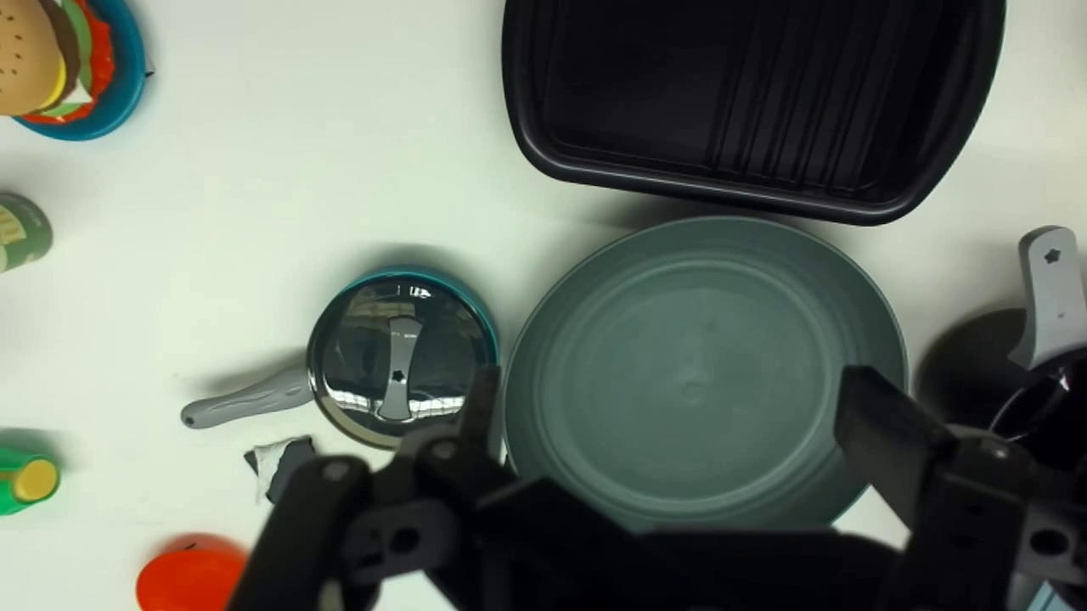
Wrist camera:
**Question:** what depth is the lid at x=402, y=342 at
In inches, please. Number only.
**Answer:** 14.6

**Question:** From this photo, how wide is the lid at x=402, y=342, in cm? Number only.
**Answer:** 11.9

